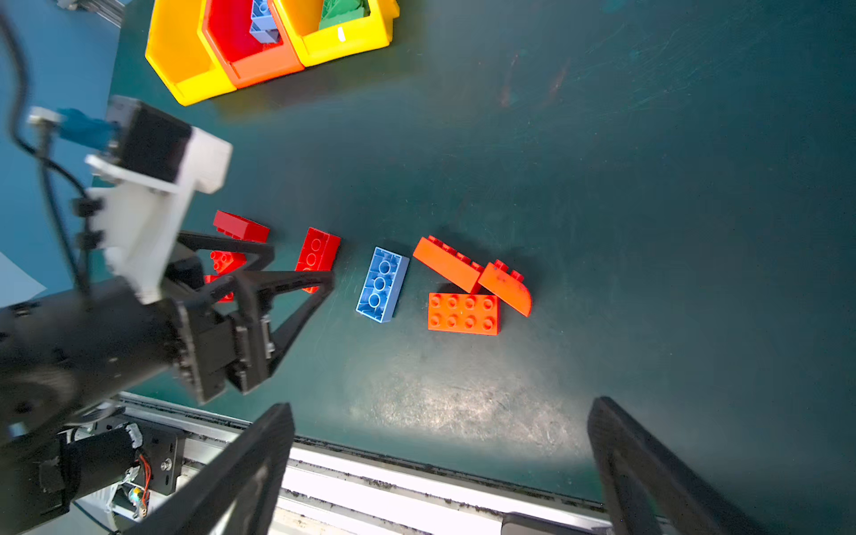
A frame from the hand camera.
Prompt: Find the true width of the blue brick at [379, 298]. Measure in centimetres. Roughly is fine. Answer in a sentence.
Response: The real width of the blue brick at [379, 298] is roughly 4 cm.

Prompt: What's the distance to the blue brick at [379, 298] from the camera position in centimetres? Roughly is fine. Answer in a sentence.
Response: The range from the camera to the blue brick at [379, 298] is 30 cm.

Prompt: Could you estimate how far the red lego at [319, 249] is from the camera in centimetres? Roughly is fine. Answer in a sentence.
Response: The range from the camera to the red lego at [319, 249] is 33 cm.

